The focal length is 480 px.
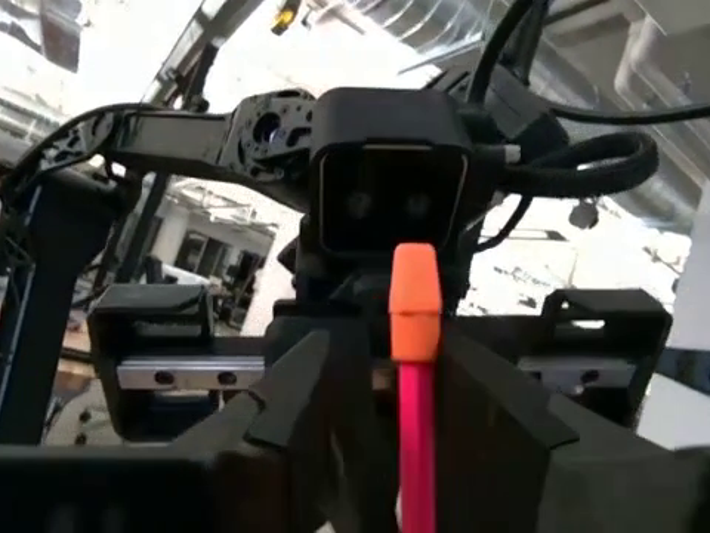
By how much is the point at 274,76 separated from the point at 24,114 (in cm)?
245.9

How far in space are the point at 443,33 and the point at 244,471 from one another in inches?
133.66

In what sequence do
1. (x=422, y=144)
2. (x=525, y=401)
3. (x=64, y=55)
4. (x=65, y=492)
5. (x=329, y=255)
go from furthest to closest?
(x=64, y=55)
(x=329, y=255)
(x=422, y=144)
(x=525, y=401)
(x=65, y=492)

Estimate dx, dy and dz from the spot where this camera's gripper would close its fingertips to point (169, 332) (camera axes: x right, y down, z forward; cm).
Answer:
(-7.8, 0.5, 7.0)

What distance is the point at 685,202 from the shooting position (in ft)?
11.150

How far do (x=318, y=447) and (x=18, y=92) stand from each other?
5.405 m

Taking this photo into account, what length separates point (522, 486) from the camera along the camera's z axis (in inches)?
2.59

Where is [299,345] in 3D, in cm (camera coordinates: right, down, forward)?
(-1.1, 1.6, 9.5)

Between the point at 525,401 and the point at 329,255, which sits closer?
the point at 525,401

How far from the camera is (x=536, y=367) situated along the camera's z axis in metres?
0.183

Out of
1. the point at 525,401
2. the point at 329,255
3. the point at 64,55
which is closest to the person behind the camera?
the point at 525,401

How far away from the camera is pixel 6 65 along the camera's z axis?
418.6 centimetres

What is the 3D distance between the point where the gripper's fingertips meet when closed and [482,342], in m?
0.090

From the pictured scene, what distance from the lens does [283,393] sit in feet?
0.242

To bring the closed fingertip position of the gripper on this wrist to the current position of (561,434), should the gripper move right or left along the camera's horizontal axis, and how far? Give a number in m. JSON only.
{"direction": "right", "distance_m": 0.019}

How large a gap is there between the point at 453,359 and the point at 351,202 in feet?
0.322

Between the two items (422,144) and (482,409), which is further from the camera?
(422,144)

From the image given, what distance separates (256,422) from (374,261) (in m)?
0.126

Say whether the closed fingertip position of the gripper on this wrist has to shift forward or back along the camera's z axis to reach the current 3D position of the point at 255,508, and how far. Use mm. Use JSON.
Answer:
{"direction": "back", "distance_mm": 70}

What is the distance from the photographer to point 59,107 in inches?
172.21

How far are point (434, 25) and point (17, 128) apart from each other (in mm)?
3807

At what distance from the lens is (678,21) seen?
2649 millimetres

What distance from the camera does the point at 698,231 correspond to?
333.7 cm

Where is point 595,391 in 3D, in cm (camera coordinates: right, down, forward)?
(8.9, 4.6, 17.8)

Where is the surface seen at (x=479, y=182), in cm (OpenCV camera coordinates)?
(4.6, -3.1, 17.8)

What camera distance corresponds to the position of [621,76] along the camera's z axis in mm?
2983

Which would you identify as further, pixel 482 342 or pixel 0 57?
pixel 0 57
